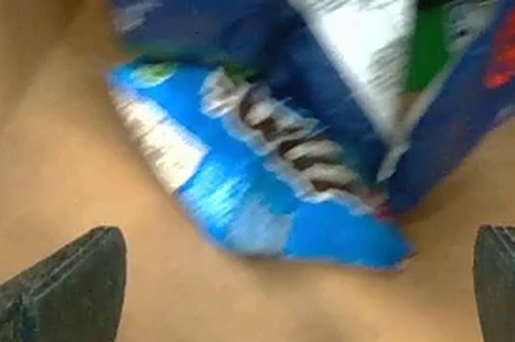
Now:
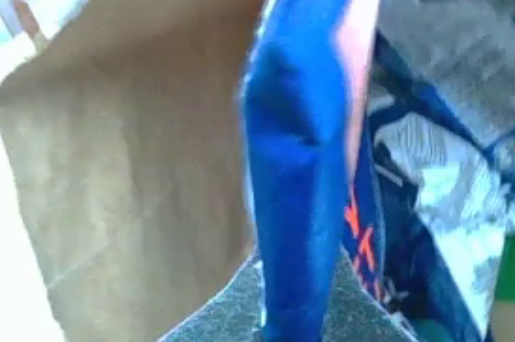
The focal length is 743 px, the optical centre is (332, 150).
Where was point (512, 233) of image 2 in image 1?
[421, 1]
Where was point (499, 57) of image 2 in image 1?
out of view
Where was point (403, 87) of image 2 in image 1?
out of view
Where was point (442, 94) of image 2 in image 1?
out of view
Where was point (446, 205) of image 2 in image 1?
out of view
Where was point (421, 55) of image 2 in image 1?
out of view
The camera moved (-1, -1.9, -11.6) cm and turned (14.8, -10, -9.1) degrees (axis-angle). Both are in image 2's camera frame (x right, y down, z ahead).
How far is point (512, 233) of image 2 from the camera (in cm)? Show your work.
In image 1: (421, 1)
Lens distortion: small
With the camera's turn undone = (421, 1) rotated by (-14.8, 10, 9.1) degrees = (562, 219)
Disparity in x = 562 − 512 = 50 px
Pixels from centre = 562 − 332 = 230 px
Depth = (focal length × move right − pixels from centre × move ahead) ÷ disparity = (743 × (-1) − 230 × (-11.6)) ÷ 50 = (-743 − (-2668)) ÷ 50 = 1925 ÷ 50 = 38.5 cm
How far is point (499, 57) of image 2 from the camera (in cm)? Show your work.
In image 1: out of view, so can't triangulate
Depth ≈ 35.6 cm
